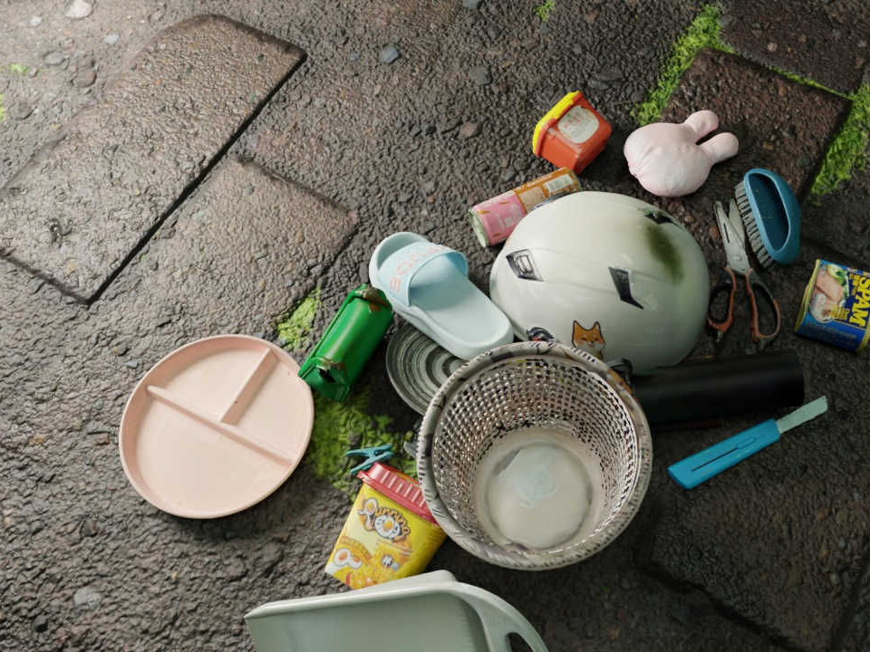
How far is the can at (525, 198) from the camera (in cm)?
110.1
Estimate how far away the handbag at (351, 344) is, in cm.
98.7
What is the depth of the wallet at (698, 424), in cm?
100.7
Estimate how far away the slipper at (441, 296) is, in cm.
101.4
